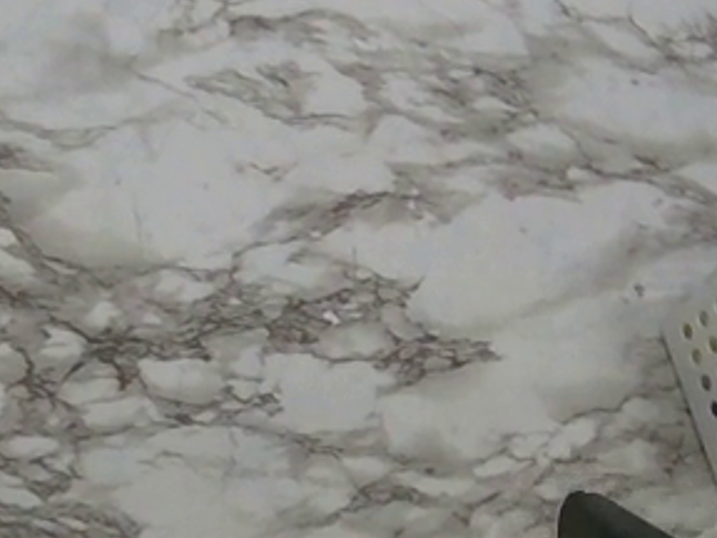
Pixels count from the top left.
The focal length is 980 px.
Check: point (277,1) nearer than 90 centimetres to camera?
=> Yep
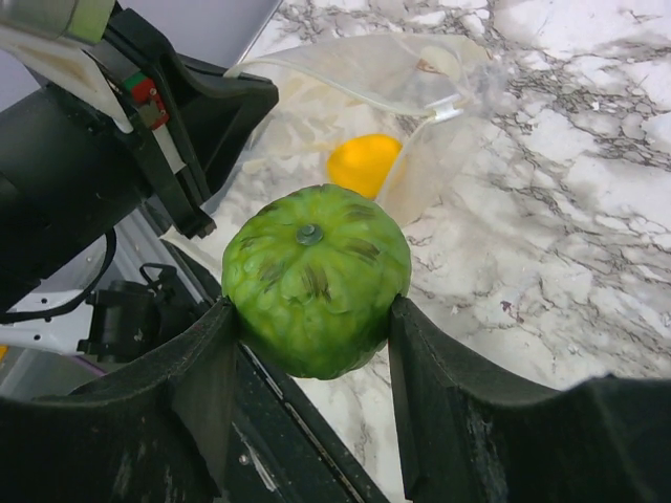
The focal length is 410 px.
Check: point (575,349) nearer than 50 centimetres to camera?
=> Yep
